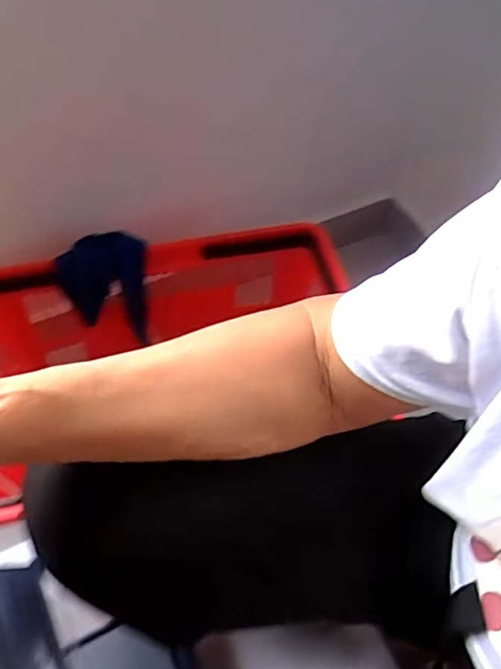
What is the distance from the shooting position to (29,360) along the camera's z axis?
2.533 ft

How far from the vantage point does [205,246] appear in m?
0.71

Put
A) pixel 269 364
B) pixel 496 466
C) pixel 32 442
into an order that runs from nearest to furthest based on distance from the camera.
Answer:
pixel 32 442, pixel 496 466, pixel 269 364

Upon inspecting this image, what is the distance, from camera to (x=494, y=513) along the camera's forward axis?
0.31 meters

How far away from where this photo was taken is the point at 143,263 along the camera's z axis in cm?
71.0

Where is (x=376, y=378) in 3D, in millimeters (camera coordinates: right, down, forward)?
(77, 27, 334)

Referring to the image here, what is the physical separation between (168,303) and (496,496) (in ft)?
1.74

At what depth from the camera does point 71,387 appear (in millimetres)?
274

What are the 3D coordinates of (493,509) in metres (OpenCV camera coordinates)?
(0.137, 0.099, 0.309)

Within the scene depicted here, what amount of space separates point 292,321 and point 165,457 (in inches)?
4.79

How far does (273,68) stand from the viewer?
0.43m

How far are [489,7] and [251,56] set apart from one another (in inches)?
6.51

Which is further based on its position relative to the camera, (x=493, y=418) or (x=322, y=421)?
(x=322, y=421)

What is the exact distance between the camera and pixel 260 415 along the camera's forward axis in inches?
13.13

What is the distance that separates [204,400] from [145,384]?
3.6cm

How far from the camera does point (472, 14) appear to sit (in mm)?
385

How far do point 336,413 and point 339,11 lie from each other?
0.26 m

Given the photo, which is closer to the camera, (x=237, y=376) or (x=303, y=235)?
(x=237, y=376)

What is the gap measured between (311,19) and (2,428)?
0.31 meters

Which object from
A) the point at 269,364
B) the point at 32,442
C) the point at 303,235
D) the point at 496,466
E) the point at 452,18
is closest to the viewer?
the point at 32,442

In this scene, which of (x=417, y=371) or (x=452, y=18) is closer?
(x=417, y=371)

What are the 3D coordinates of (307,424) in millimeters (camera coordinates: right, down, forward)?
(37, 60, 360)

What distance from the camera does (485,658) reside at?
1.213ft
